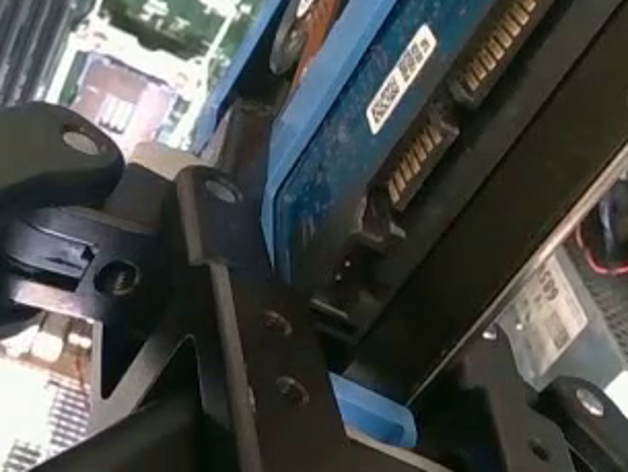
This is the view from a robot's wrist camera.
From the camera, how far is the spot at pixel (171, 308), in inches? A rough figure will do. It's about 4 in away.
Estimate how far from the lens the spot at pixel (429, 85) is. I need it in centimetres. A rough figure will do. About 10 cm from the camera.
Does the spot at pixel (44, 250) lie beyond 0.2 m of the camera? no
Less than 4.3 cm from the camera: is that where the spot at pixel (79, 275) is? no
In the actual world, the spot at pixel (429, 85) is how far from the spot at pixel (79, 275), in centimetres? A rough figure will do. They're about 5 cm apart.
